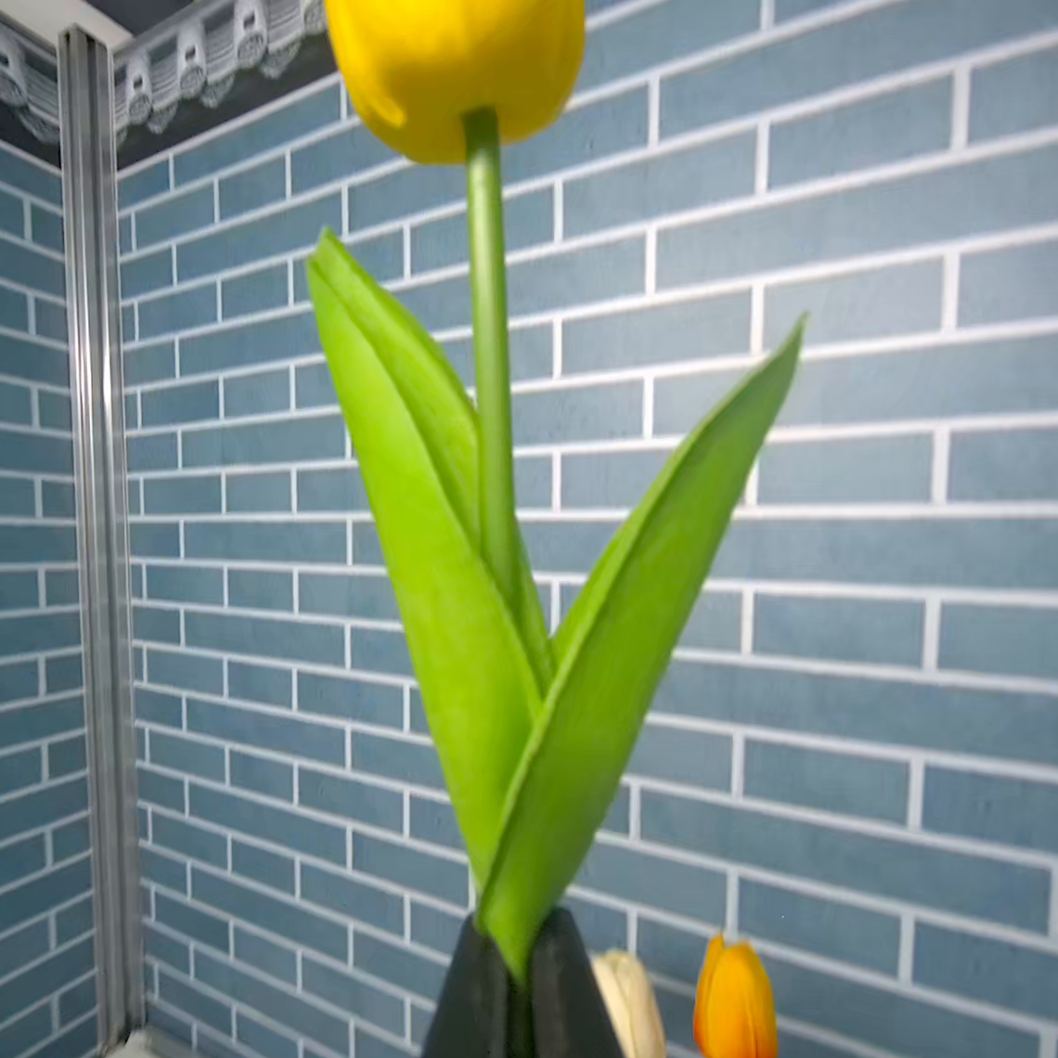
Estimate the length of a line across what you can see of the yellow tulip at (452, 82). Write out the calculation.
Actual size: about 2.9 cm
Opposite edges: (345, 82), (574, 82)
Size in pixels = 574 - 345 = 229 px
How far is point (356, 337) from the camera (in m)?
0.087
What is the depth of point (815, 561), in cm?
35.7
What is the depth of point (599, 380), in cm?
41.0
